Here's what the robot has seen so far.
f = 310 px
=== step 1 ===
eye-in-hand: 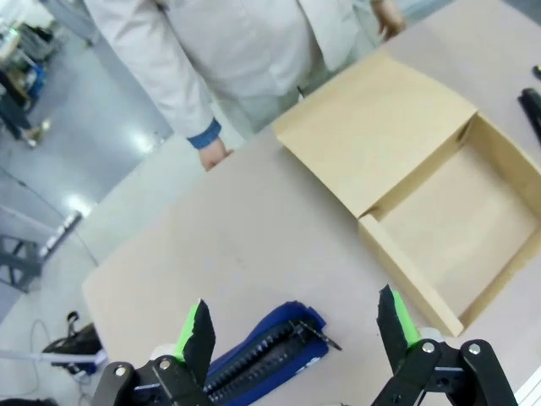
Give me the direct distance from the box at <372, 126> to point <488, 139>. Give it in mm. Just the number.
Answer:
190
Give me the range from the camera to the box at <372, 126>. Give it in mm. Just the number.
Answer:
407
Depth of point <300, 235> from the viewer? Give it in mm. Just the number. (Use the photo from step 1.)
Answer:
458
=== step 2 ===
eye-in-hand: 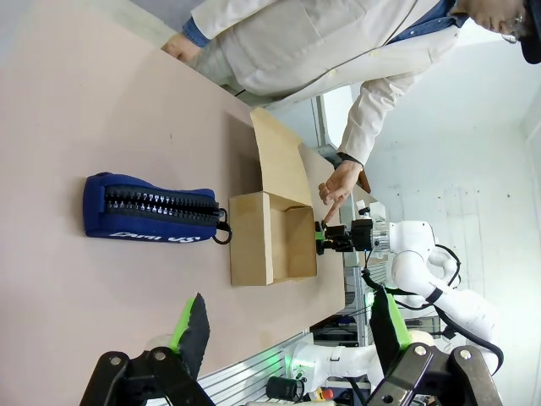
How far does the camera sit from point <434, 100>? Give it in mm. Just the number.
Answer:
2404
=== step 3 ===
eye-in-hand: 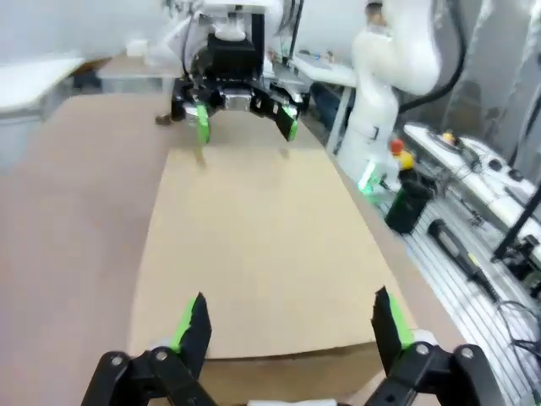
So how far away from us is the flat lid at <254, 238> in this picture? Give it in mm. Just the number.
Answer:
230
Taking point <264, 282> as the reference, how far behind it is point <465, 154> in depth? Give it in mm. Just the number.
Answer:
725
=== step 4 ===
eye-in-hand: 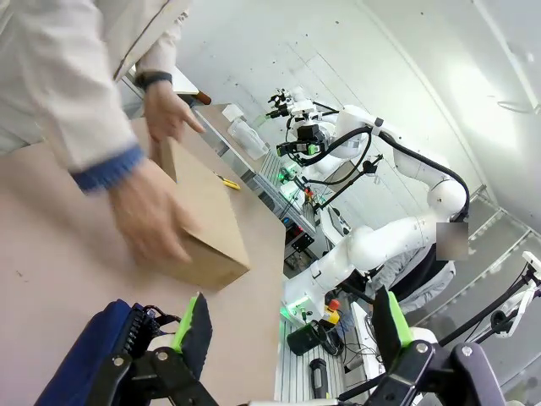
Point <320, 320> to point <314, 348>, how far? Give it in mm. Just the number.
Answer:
142
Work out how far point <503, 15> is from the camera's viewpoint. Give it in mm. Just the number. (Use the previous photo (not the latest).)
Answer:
1723
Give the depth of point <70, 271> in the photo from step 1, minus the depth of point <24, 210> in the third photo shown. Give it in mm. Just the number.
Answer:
1370
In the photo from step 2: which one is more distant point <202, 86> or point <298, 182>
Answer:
point <298, 182>
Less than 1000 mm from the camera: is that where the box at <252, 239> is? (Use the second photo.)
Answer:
yes
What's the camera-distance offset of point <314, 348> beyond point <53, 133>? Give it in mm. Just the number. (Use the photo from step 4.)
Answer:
695
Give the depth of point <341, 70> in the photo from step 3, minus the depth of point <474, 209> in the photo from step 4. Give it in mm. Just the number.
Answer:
-1479
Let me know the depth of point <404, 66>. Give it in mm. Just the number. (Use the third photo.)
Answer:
551
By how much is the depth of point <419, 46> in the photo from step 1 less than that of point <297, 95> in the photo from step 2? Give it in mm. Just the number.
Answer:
282
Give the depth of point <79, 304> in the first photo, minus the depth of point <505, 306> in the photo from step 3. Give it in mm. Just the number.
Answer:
1035
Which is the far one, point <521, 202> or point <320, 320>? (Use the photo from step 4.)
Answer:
point <521, 202>
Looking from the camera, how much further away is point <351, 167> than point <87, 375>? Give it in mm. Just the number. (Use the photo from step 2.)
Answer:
524
